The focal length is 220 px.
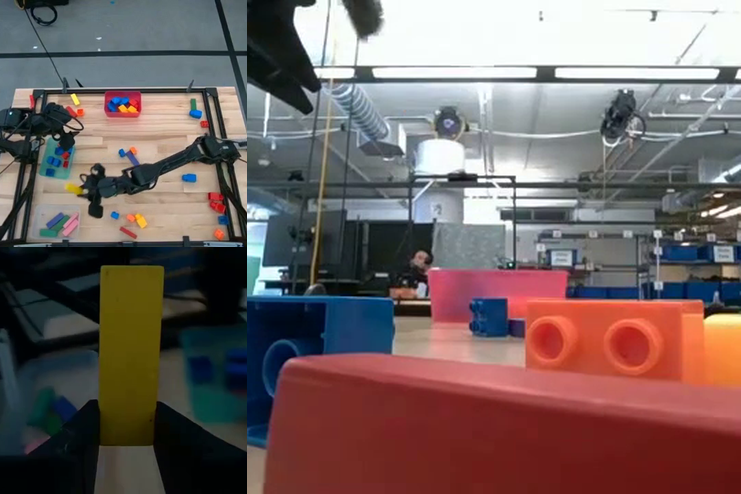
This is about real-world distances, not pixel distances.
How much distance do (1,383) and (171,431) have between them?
0.39 metres

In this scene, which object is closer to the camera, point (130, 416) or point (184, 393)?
point (130, 416)

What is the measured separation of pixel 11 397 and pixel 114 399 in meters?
0.26

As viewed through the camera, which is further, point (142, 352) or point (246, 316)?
point (246, 316)

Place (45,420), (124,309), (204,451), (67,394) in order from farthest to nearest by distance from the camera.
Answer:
1. (67,394)
2. (45,420)
3. (124,309)
4. (204,451)

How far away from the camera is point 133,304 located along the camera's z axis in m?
0.09

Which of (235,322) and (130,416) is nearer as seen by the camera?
(130,416)

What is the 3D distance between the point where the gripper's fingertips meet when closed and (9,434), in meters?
0.22

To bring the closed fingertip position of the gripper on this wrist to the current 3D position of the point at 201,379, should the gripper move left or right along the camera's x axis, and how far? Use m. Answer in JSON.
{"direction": "right", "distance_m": 0.109}

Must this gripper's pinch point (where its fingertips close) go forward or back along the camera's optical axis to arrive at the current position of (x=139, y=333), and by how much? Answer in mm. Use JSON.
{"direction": "back", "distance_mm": 17}

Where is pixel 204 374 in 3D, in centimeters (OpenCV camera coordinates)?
(11.6, 0.6, 33.2)

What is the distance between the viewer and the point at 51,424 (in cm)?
30.2

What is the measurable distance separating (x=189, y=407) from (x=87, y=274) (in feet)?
1.70

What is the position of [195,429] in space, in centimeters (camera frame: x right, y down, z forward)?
(2.4, 2.0, 7.7)

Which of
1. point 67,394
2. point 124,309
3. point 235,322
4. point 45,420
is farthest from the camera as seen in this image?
point 235,322

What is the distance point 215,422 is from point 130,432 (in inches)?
9.41

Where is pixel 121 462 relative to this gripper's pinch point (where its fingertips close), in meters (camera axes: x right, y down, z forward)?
(-0.004, 0.096, 0.170)

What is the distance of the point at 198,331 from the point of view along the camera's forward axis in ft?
1.12

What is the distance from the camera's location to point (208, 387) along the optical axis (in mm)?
310

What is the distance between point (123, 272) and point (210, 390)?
249 millimetres

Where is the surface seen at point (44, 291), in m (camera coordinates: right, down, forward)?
(-0.110, -0.110, 0.301)

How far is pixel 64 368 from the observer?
0.35 metres

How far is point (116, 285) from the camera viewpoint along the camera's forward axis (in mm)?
89

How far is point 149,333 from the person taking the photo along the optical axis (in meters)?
0.09

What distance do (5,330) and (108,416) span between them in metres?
0.31

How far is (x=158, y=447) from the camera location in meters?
0.09

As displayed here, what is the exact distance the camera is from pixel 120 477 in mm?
268
